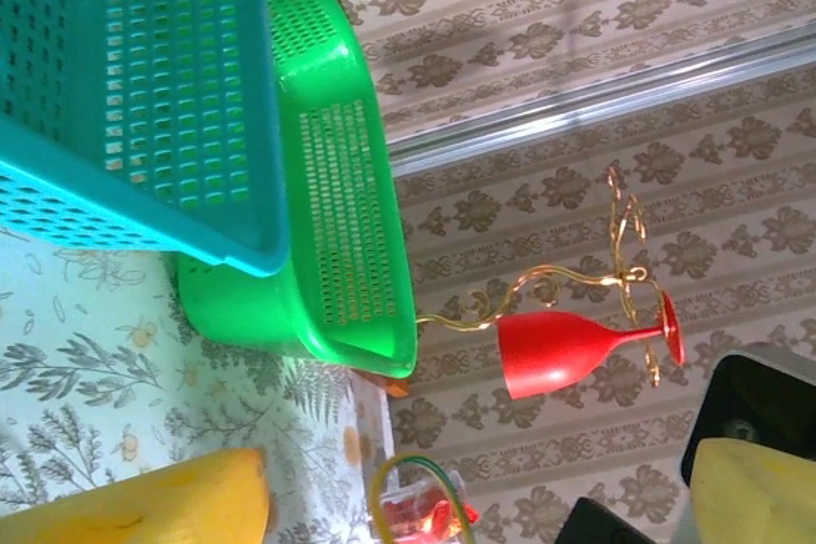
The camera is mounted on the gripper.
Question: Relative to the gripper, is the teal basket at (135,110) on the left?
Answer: yes

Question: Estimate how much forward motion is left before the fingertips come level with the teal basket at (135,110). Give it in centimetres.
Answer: 26.4 cm

